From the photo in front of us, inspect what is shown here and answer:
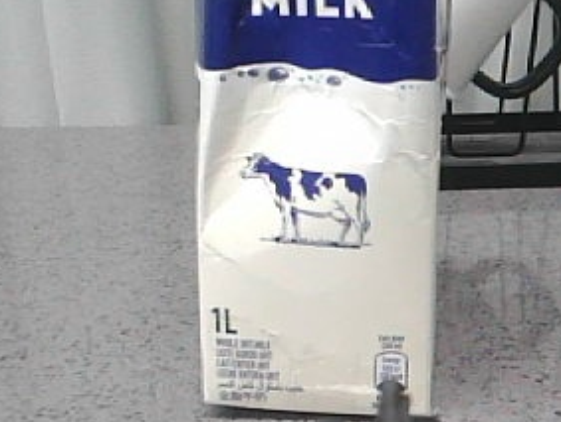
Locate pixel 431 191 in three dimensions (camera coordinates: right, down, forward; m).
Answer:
(0.044, -0.006, 0.281)

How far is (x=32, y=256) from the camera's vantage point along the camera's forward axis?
47.7 cm

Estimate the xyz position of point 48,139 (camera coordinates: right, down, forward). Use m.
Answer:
(-0.159, -0.048, 0.693)

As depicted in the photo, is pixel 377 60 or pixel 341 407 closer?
pixel 377 60

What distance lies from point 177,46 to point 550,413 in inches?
19.07

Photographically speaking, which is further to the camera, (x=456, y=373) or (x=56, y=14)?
(x=56, y=14)

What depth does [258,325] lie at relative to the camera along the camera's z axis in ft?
0.99

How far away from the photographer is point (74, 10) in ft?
2.35

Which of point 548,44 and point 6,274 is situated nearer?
point 6,274

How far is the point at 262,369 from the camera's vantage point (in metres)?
0.31

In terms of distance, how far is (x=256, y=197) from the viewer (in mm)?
292

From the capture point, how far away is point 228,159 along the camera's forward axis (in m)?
0.29

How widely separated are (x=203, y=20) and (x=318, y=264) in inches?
3.06

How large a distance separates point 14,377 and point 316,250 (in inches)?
5.23

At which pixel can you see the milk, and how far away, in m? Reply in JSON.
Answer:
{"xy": [316, 125], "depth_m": 0.282}

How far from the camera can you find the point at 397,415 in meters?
0.12

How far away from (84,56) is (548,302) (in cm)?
44.4

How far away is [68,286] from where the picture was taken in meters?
0.44
